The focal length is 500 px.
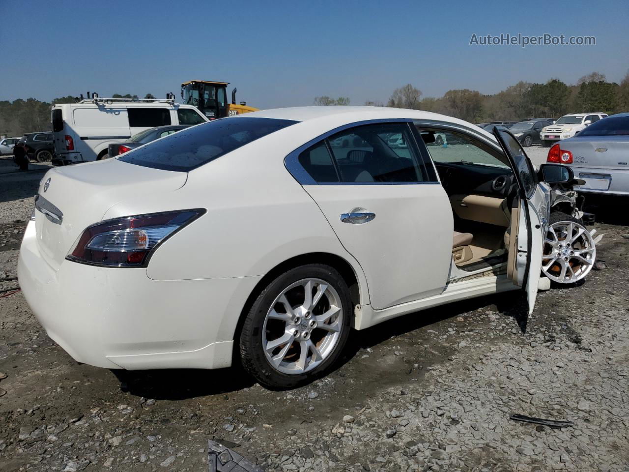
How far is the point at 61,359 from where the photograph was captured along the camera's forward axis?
3369 millimetres

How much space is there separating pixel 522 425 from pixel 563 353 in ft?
3.32

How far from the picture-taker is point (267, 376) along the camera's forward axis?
283 cm

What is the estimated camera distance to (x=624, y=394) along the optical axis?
2943mm

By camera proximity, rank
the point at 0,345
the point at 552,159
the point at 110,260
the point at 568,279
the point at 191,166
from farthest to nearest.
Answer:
the point at 552,159 > the point at 568,279 > the point at 0,345 > the point at 191,166 > the point at 110,260

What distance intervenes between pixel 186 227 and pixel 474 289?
7.54 feet

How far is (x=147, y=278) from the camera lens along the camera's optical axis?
236 centimetres

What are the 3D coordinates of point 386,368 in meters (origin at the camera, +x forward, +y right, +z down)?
(3.29, 0.47, 0.87)

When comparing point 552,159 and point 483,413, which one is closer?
point 483,413

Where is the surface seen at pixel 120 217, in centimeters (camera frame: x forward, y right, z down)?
(236, -91, -9)

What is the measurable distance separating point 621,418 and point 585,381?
15.9 inches

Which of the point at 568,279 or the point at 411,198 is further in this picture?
the point at 568,279

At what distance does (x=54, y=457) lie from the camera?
2402 mm

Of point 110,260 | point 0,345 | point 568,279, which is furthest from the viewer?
point 568,279

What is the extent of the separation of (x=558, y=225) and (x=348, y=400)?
2.75 m

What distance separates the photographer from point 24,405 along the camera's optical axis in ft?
9.29

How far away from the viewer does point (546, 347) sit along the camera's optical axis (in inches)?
140

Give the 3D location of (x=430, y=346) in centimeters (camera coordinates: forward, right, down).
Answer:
(360, 83, 79)

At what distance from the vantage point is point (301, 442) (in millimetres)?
2539

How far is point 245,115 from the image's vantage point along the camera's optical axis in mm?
3709

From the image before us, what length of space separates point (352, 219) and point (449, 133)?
133cm

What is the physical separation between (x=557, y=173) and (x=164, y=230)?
11.0 ft

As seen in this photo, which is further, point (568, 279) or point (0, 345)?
point (568, 279)
